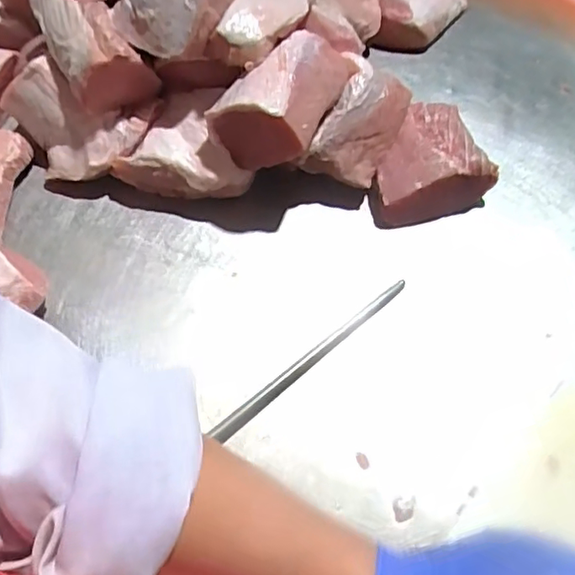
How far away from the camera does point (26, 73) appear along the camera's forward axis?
66.3 cm

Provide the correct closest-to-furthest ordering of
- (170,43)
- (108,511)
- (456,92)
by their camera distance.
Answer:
1. (108,511)
2. (170,43)
3. (456,92)

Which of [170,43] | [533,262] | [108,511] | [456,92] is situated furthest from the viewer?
[456,92]

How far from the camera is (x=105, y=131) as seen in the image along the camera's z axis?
0.68 m

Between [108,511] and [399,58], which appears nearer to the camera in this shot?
[108,511]

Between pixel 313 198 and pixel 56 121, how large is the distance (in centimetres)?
31.9

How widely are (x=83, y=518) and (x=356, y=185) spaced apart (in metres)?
0.54

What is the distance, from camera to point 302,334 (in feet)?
2.05

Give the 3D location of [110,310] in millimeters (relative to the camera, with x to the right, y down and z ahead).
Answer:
(-196, 26, 639)

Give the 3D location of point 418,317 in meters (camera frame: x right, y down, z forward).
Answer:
(0.149, 0.034, 0.660)

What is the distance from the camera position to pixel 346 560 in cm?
29.9

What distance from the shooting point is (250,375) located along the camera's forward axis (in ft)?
1.95

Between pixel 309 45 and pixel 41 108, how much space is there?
12.61 inches

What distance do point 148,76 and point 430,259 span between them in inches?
15.49

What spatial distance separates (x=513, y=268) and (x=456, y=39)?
464mm

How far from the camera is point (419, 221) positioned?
28.85 inches

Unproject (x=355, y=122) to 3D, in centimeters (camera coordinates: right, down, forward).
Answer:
(8.1, -19.9, 69.6)

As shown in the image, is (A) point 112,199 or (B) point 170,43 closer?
(B) point 170,43

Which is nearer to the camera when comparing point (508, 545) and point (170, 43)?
point (508, 545)

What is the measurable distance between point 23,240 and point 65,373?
1.415 ft

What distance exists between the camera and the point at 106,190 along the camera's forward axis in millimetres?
705

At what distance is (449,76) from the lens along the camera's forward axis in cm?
89.8

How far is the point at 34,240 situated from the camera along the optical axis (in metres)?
0.68
